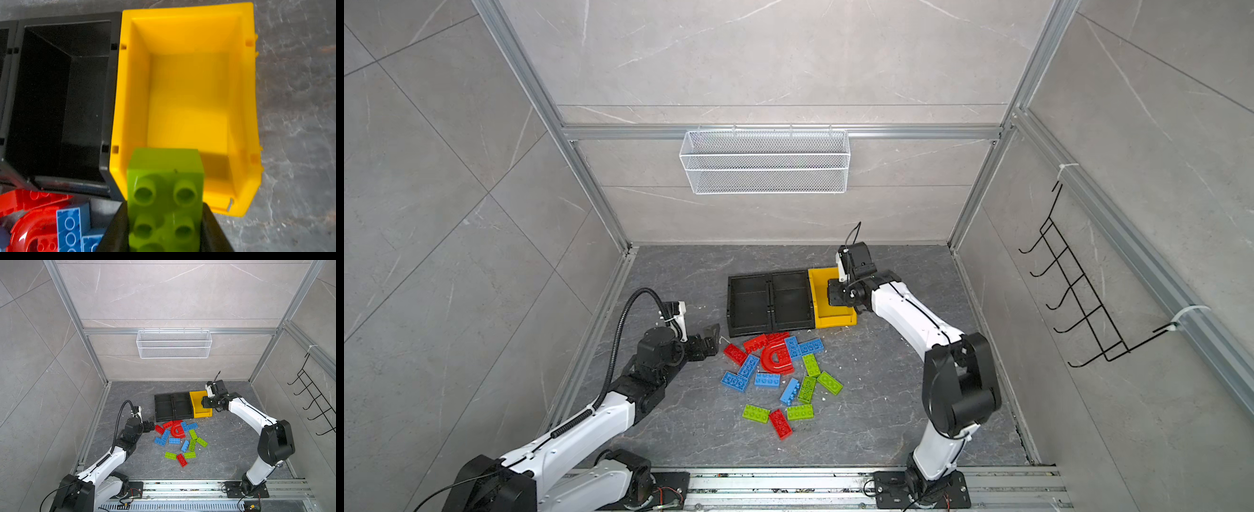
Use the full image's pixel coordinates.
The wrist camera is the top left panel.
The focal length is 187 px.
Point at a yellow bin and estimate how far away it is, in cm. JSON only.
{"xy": [133, 88], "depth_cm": 17.9}
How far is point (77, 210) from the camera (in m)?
0.231
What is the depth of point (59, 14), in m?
0.292
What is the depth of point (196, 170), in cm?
7.2
